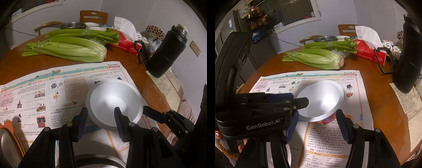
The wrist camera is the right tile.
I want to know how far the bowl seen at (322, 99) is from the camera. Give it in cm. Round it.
About 19 cm
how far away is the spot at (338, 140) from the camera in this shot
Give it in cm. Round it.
About 14 cm
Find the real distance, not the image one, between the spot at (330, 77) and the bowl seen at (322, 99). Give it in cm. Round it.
About 11 cm
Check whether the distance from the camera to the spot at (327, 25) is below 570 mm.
No
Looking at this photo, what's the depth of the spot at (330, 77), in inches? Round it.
About 11 in
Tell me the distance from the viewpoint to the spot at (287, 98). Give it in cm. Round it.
About 16 cm
